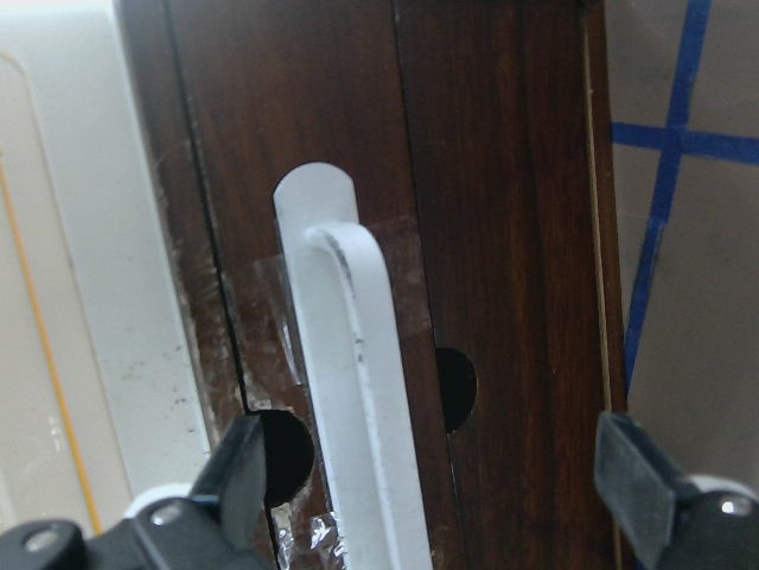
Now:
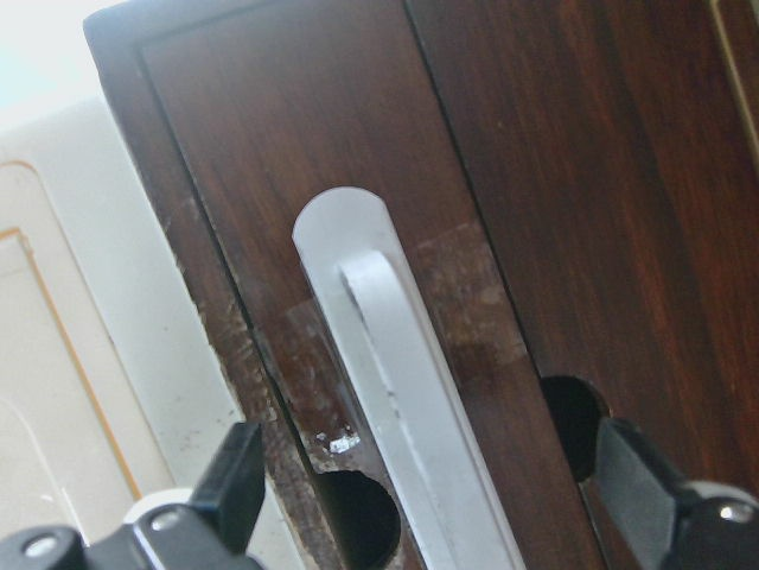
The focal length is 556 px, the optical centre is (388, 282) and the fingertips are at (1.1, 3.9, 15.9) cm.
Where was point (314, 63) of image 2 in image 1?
[317, 51]
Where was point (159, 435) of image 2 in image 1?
[102, 363]
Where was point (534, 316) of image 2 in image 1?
[439, 299]
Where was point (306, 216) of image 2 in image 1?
[289, 181]
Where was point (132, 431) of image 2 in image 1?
[74, 357]
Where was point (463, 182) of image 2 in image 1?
[410, 181]
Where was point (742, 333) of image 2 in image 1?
[566, 333]
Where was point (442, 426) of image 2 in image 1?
[391, 371]
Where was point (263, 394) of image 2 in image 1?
[219, 334]
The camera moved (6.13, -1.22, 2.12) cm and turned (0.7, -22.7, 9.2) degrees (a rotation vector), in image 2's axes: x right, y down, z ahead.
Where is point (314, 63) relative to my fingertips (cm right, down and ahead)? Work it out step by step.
Match in image 1: (317, 51)
Lens distortion: small
Corrected for the turn = (317, 51) rotated by (-0.7, 22.7, -9.2) degrees = (503, 52)
Disparity in x = 503 - 314 = 189 px
Pixels from centre = 503 - 388 = 115 px
Depth = (focal length * move right - pixels from centre * move ahead) / disparity = (556 * 6.13 - 115 * 2.12) / 189 = (3408.28 - 243.8) / 189 = 3164.48 / 189 = 16.7 cm
Right of the camera = (x - centre x) * depth / focal length = (314 - 388) * 16.7 / 556 = -2.2 cm
Down from the camera = (y - centre y) * depth / focal length = (63 - 282) * 16.7 / 556 = -6.6 cm
From the fingertips = (right, down, depth) - fingertips = (-2.2, -6.6, 16.7) - (1.1, 3.9, 15.9) = (-3.3, -10.5, 0.8) cm
Between the fingers? no
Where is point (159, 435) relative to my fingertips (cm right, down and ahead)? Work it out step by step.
Match in image 1: (102, 363)
Lens distortion: small
Corrected for the turn = (102, 363) rotated by (-0.7, 22.7, -9.2) degrees = (358, 385)
Disparity in x = 358 - 159 = 199 px
Pixels from centre = 358 - 388 = -30 px
Depth = (focal length * move right - pixels from centre * move ahead) / disparity = (556 * 6.13 - (-30) * 2.12) / 199 = (3408.28 - (-63.6)) / 199 = 3471.88 / 199 = 17.4 cm
Right of the camera = (x - centre x) * depth / focal length = (159 - 388) * 17.4 / 556 = -7.2 cm
Down from the camera = (y - centre y) * depth / focal length = (435 - 282) * 17.4 / 556 = 4.8 cm
From the fingertips = (right, down, depth) - fingertips = (-7.2, 4.8, 17.4) - (1.1, 3.9, 15.9) = (-8.3, 0.9, 1.5) cm
Between the fingers? no
